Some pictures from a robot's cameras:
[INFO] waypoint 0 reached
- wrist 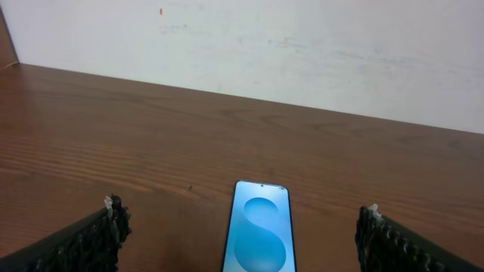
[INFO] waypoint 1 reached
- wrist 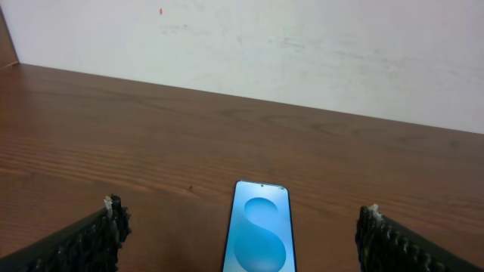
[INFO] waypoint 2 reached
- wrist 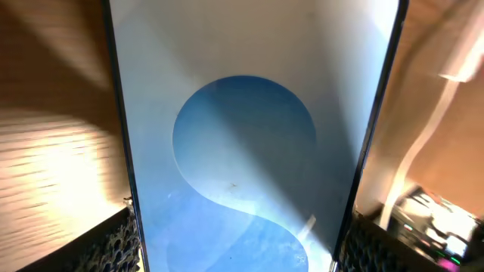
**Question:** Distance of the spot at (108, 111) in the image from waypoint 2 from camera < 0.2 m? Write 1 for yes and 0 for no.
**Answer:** 1

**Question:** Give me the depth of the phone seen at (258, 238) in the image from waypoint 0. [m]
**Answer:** 0.270

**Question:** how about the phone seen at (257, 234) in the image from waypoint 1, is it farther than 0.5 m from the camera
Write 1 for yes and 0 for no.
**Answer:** 0

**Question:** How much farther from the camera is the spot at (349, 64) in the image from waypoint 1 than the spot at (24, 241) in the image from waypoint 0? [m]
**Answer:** 0.322

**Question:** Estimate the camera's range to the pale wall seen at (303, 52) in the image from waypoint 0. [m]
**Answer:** 0.552

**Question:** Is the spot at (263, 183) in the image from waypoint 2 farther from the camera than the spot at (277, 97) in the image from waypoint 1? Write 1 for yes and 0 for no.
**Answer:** 0

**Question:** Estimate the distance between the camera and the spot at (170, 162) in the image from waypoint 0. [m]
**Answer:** 0.367

